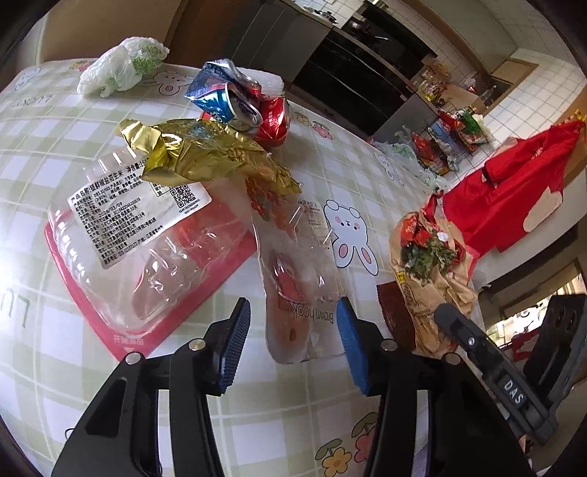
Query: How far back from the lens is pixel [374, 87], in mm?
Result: 1532 millimetres
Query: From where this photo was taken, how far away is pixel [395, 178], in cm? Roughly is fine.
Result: 46 centimetres
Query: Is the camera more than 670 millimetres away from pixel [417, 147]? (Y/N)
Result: Y
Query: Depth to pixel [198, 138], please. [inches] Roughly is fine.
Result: 5 inches
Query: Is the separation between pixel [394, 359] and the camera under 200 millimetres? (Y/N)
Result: Y
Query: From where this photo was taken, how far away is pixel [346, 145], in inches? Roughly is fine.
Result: 15 inches
